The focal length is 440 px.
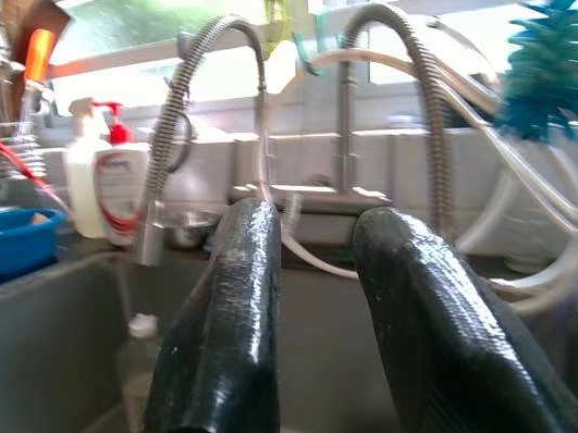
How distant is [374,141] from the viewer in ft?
1.464

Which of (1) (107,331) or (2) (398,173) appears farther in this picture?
(1) (107,331)

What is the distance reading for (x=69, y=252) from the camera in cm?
56.2

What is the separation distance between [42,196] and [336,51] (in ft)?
1.700

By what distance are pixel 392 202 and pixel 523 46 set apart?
0.652 feet

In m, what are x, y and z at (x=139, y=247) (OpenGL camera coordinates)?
(-0.114, -0.023, -0.326)

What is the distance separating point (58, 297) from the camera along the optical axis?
1.652ft

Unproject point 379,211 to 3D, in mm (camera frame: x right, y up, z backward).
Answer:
(19, 1, -95)

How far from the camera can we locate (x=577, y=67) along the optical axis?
0.257 meters

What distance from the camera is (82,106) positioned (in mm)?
608

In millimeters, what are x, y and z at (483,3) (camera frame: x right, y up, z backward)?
(192, 210, -441)

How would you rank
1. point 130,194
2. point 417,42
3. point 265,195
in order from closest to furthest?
point 417,42 → point 265,195 → point 130,194

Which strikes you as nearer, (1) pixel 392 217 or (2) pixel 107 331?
(1) pixel 392 217

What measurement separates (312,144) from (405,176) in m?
0.112

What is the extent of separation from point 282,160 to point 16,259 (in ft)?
1.076

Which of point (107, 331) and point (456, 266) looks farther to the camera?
point (107, 331)

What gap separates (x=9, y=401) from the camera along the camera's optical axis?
1.472ft

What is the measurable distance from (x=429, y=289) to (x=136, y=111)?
59.9cm

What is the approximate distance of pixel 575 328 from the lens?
0.325 meters

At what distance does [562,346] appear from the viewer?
35.2 centimetres

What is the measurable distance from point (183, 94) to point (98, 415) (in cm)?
45.2

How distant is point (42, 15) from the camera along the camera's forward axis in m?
0.628

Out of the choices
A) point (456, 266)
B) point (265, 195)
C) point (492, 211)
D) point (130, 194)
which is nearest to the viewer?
point (456, 266)
